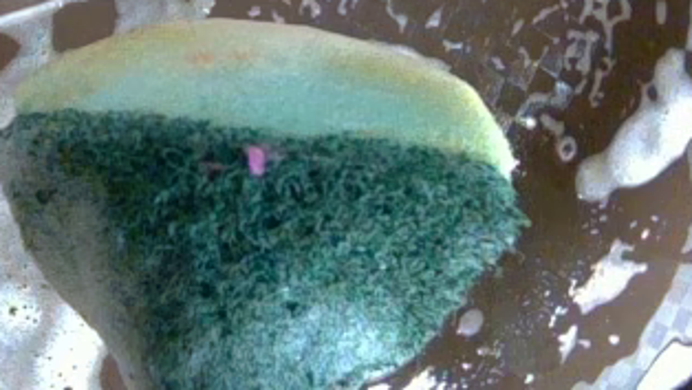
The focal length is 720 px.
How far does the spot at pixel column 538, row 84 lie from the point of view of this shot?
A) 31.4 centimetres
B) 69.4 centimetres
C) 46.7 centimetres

A

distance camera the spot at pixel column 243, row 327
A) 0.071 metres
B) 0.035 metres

A

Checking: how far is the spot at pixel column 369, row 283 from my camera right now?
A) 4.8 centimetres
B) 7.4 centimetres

B

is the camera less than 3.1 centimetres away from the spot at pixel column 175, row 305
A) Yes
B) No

B

